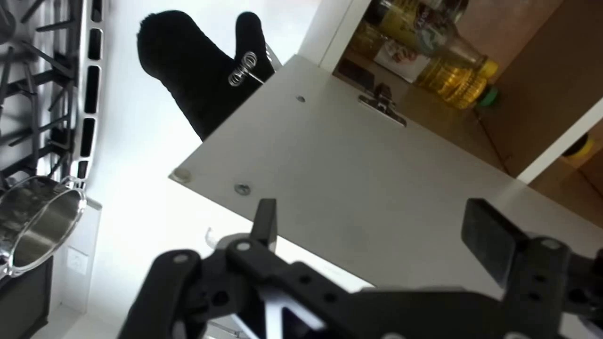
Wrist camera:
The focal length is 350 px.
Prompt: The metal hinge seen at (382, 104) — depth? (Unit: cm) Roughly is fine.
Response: 42 cm

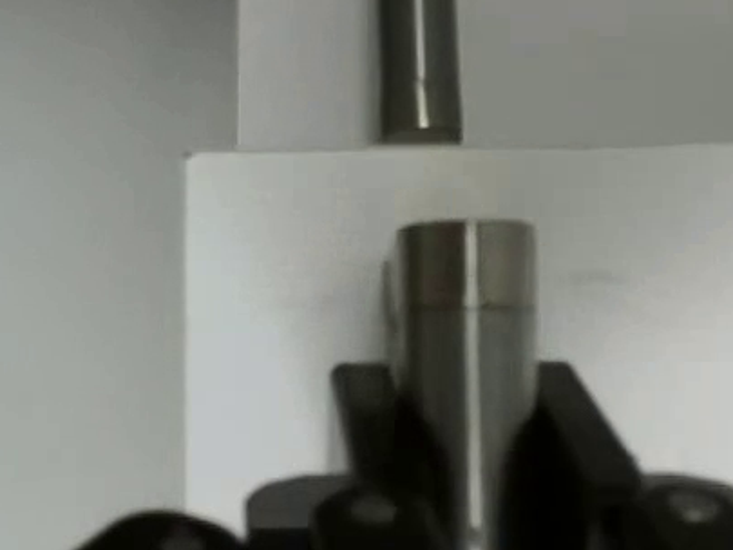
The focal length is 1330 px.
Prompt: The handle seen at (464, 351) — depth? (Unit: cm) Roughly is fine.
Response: 15 cm

